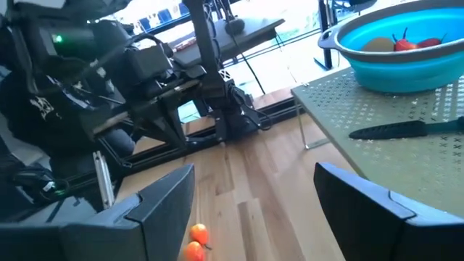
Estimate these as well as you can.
> Relative to my fingertips, how far to the side is the bowl @ (417, 69)? I need it in cm.
21 right
> How far ahead of the fingertips is the black-handled knife @ (413, 129), measured along the gripper's pointing direction? I need it in cm. Number only.
16
> How far does the hand need to go straight ahead to be even with the bowl @ (417, 69)? I need it in cm. Number only.
20
